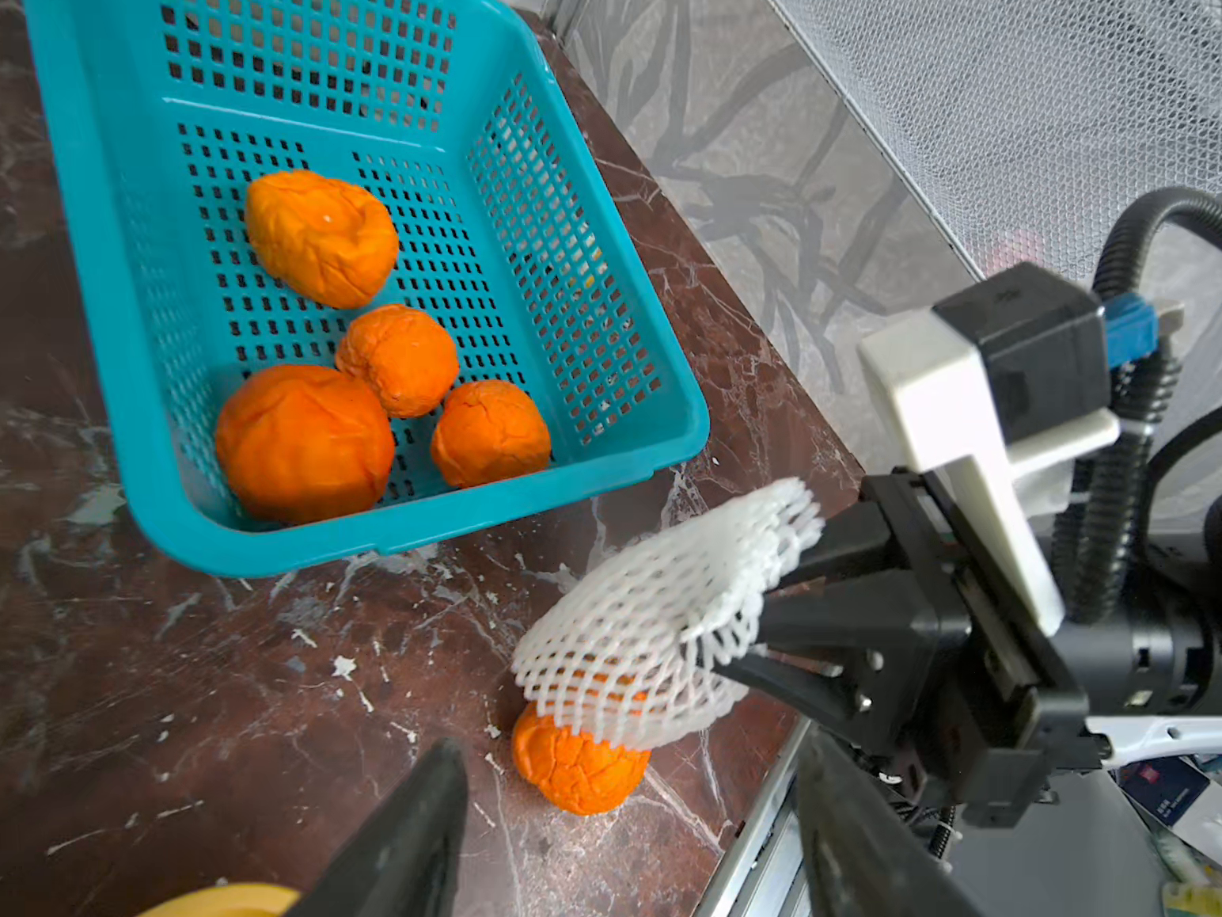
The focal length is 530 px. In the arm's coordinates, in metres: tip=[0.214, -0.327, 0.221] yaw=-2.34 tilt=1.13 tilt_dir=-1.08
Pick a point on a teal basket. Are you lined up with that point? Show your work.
Teal basket: pixel (203, 89)
Spot straight below the gripper: (383, 803)
Offset right in the image ≈ -0.192 m
Offset up in the image ≈ 0.349 m
Image right, in the arm's axes = (cos(yaw), sin(yaw)) = (cos(-2.34), sin(-2.34)) = (-0.696, -0.718)
Image up, in the arm's axes = (-sin(yaw), cos(yaw)) = (0.718, -0.696)
Move = offset right · image right + offset up · image up = -0.192 · (-0.696, -0.718) + 0.349 · (0.718, -0.696) = (0.384, -0.105) m
Goal = tip + move = (0.214, -0.327) + (0.384, -0.105) = (0.598, -0.432) m
Length of the move = √(0.384² + (-0.105)²) = 0.398 m
Lined up (within 0.02 m)? 0.398 ≥ 0.02, so no
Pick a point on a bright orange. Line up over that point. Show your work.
Bright orange: pixel (324, 241)
Spot straight below the gripper: (383, 803)
Offset right in the image ≈ -0.097 m
Offset up in the image ≈ 0.238 m
Image right, in the arm's axes = (cos(yaw), sin(yaw)) = (cos(-2.34), sin(-2.34)) = (-0.696, -0.718)
Image up, in the arm's axes = (-sin(yaw), cos(yaw)) = (0.718, -0.696)
Move = offset right · image right + offset up · image up = -0.097 · (-0.696, -0.718) + 0.238 · (0.718, -0.696) = (0.238, -0.096) m
Goal = tip + move = (0.214, -0.327) + (0.238, -0.096) = (0.452, -0.423) m
Length of the move = √(0.238² + (-0.096)²) = 0.257 m
Lined up already (within 0.02 m)? 0.257 ≥ 0.02, so no
